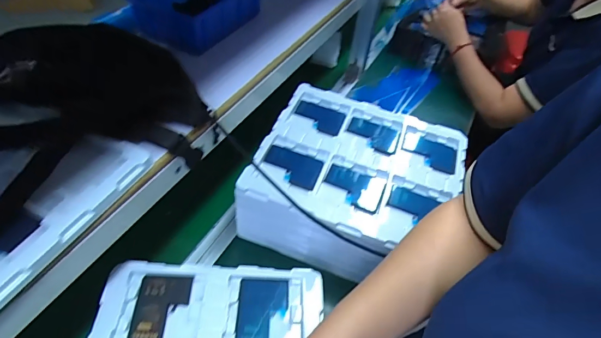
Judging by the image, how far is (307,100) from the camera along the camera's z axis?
687mm

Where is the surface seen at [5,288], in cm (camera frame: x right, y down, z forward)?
(-24.3, 9.8, 30.5)

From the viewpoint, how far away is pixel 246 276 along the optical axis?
0.510m

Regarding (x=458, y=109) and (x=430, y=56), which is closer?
(x=458, y=109)

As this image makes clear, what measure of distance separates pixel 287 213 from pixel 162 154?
0.192 m

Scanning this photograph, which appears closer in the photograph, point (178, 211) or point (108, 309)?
point (108, 309)

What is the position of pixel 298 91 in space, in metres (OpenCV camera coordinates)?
(-0.004, -0.143, 0.688)

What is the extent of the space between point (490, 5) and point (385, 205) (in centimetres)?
82.7

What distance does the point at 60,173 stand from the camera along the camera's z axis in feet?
1.274

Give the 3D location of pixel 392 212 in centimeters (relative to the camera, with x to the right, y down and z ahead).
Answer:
(13.5, 6.3, 54.2)

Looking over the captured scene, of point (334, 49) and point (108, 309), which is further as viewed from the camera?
point (334, 49)

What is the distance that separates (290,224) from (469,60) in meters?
0.661

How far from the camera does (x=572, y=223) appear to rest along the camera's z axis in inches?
7.27

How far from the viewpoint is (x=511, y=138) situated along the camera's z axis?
0.315 metres

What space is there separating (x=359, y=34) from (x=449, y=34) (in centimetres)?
23.1

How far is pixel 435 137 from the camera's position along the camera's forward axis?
2.125 feet

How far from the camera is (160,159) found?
16.87 inches

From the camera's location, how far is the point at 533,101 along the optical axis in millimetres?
836

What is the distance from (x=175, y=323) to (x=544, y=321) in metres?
0.415

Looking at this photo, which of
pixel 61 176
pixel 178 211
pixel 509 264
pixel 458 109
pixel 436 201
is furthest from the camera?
pixel 458 109

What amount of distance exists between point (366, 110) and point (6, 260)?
55.1 cm

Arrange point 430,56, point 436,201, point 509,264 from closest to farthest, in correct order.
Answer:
point 509,264
point 436,201
point 430,56

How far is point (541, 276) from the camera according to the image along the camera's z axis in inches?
7.12
